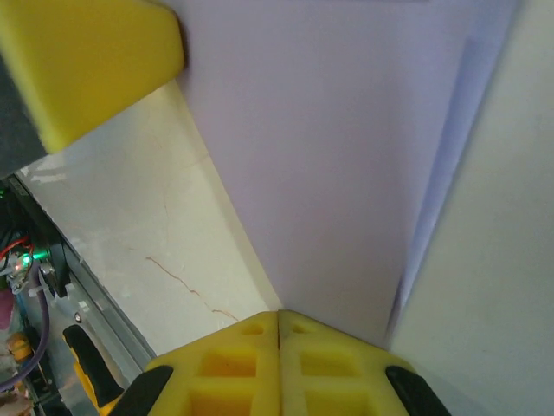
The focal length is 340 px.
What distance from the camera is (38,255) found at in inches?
12.58

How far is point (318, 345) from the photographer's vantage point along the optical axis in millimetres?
72

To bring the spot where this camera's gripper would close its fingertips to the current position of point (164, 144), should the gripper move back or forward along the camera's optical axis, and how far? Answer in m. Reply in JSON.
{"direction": "forward", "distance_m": 0.018}

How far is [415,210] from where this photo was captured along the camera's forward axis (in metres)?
0.06

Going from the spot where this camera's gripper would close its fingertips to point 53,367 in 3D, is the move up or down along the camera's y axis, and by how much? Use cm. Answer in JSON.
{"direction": "down", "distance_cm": 26.1}

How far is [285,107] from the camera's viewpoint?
0.235 ft

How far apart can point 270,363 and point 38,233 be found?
0.31 meters

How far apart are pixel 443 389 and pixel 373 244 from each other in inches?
1.20

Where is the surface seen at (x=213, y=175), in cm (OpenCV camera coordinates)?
(-1.8, -0.9, 9.7)

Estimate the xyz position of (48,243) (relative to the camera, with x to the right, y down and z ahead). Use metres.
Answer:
(-0.187, 0.029, 0.278)

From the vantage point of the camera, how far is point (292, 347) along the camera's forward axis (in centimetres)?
7.1

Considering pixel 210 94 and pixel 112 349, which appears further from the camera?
pixel 112 349

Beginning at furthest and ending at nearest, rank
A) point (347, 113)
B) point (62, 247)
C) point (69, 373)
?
point (69, 373) > point (62, 247) > point (347, 113)

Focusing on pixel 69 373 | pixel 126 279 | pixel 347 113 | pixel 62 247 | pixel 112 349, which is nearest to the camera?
pixel 347 113

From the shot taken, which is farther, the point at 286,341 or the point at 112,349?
the point at 112,349

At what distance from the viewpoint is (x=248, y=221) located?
9.2cm

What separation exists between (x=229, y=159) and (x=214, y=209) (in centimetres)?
1.9

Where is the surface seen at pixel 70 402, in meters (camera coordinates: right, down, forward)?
(-0.357, 0.339, 0.587)

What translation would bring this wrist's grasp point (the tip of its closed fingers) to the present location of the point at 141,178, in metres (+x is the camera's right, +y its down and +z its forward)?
(-0.053, -0.045, 0.038)

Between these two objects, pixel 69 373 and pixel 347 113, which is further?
pixel 69 373

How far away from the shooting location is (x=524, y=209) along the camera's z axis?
47 mm

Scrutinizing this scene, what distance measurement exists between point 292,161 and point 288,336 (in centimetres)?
3.9

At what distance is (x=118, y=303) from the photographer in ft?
0.68

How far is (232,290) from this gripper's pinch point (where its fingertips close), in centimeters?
2.2

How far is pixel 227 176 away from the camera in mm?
93

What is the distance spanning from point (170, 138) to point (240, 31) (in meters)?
0.04
